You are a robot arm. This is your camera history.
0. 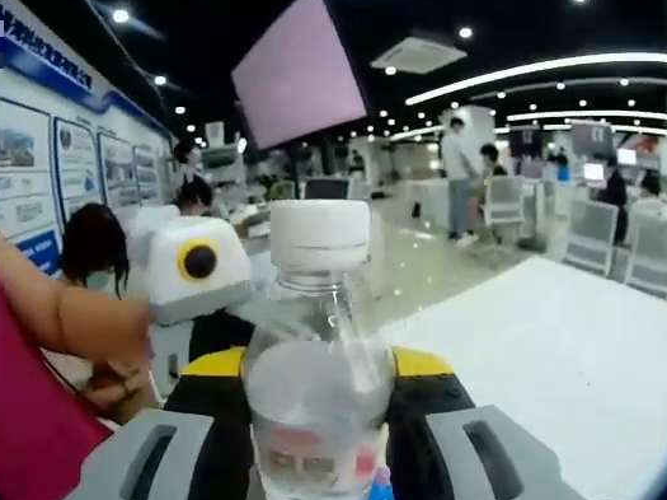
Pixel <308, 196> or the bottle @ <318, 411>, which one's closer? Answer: the bottle @ <318, 411>
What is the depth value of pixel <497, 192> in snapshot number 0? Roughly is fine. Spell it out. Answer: eight feet
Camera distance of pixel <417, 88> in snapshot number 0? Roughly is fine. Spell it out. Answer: fourteen feet
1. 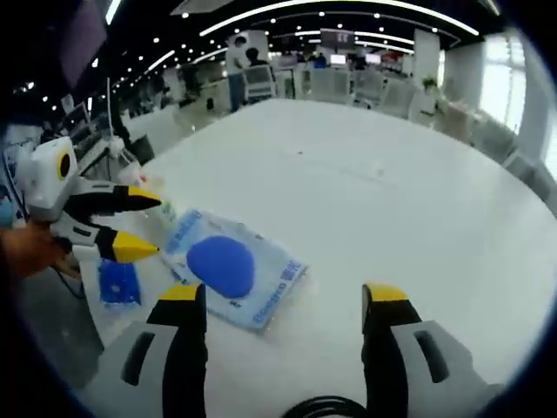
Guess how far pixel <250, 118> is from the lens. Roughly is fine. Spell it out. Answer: two feet
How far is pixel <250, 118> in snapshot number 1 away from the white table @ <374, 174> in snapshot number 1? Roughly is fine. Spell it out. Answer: two feet
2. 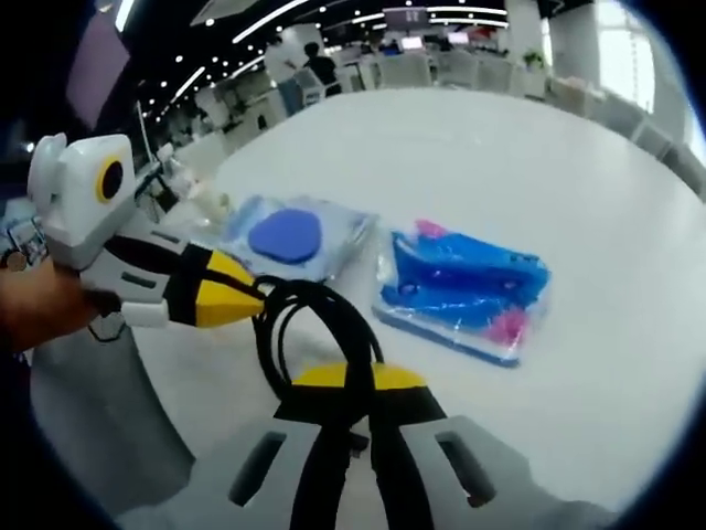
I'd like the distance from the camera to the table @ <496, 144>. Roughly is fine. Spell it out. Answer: one foot
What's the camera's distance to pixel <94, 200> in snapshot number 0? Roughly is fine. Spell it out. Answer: five feet
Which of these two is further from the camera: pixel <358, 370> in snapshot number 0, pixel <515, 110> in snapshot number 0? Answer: pixel <515, 110> in snapshot number 0
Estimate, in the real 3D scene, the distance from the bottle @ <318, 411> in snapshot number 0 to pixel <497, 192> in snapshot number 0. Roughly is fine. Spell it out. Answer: ten feet
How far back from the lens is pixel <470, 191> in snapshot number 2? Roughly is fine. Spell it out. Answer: one foot
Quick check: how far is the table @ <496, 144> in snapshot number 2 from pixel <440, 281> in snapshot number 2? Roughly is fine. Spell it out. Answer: one foot
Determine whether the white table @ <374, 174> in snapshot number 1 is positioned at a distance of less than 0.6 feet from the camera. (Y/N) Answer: N
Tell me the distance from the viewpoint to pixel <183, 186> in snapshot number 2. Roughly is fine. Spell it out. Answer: one foot
